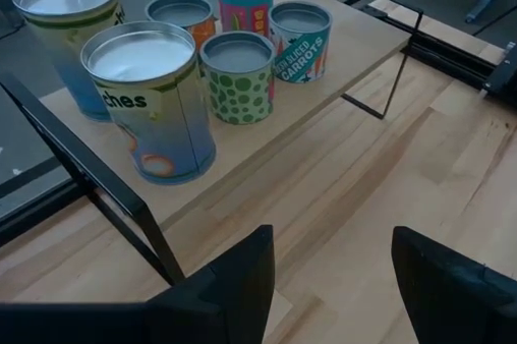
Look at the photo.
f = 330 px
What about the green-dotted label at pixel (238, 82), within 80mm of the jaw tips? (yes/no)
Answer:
no
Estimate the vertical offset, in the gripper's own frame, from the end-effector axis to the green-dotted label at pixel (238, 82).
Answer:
up by 43mm
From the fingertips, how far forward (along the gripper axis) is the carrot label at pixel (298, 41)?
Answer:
247mm
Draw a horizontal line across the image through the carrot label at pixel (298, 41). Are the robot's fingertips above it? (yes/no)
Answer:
no
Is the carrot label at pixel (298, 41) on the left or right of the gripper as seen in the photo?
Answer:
left
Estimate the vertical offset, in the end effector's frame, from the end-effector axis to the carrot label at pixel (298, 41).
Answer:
up by 79mm
